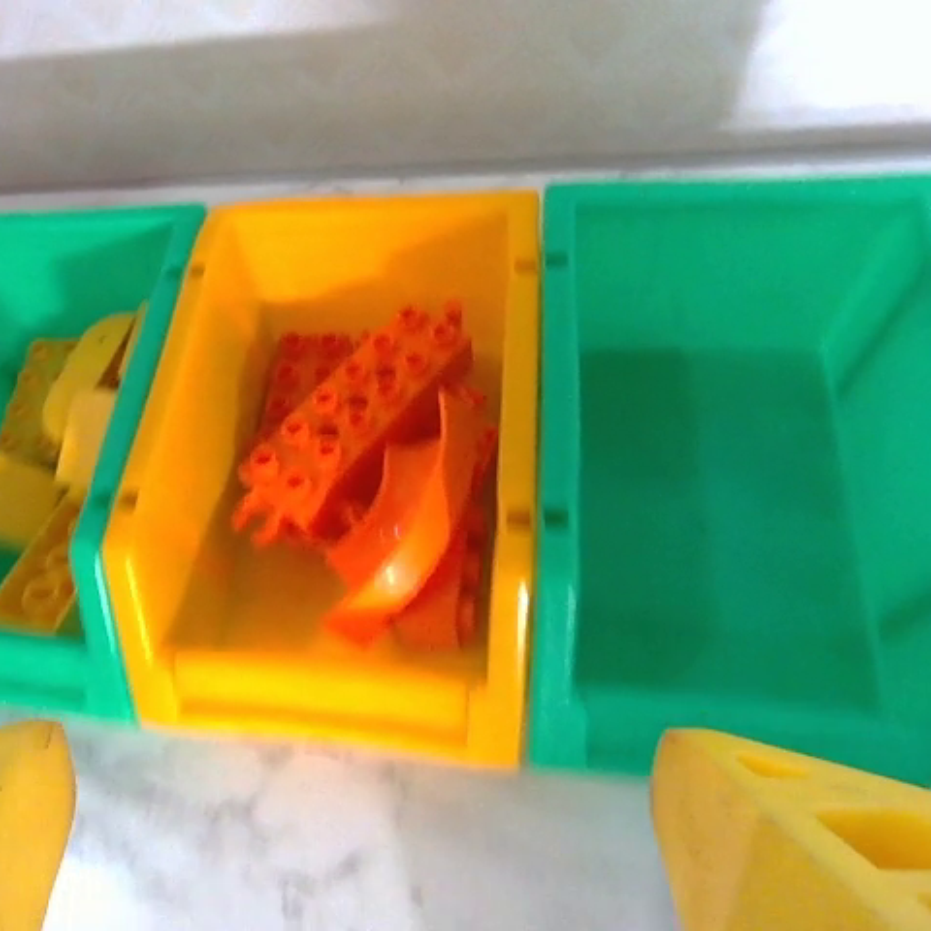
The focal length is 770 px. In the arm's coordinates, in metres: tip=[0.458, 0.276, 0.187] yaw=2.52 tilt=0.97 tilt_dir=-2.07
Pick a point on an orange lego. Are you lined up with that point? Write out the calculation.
Orange lego: pixel (379, 398)
Spot straight below the gripper: (461, 861)
Error right in the image ~ -0.018 m
Error up in the image ~ 0.145 m
Image right, in the arm's axes = (cos(yaw), sin(yaw)) = (cos(2.52), sin(2.52)) = (-0.813, 0.582)
Image up, in the arm's axes = (-sin(yaw), cos(yaw)) = (-0.582, -0.813)
Move = error right * image right + error up * image up = -0.018 * (-0.813, 0.582) + 0.145 * (-0.582, -0.813) = (-0.070, -0.128) m
Goal = tip + move = (0.458, 0.276) + (-0.070, -0.128) = (0.388, 0.148) m
Distance to move = sqrt((-0.070)**2 + (-0.128)**2) = 0.146 m
Lined up (within 0.02 m)? 0.146 >= 0.02, so no
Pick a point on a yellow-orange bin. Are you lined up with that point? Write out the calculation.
Yellow-orange bin: pixel (379, 251)
Spot straight below the gripper: (461, 861)
Error right in the image ~ -0.014 m
Error up in the image ~ 0.196 m
Image right, in the arm's axes = (cos(yaw), sin(yaw)) = (cos(2.52), sin(2.52)) = (-0.813, 0.582)
Image up, in the arm's axes = (-sin(yaw), cos(yaw)) = (-0.582, -0.813)
Move = error right * image right + error up * image up = -0.014 * (-0.813, 0.582) + 0.196 * (-0.582, -0.813) = (-0.103, -0.167) m
Goal = tip + move = (0.458, 0.276) + (-0.103, -0.167) = (0.355, 0.109) m
Distance to move = sqrt((-0.103)**2 + (-0.167)**2) = 0.196 m
Lined up (within 0.02 m)? 0.196 >= 0.02, so no
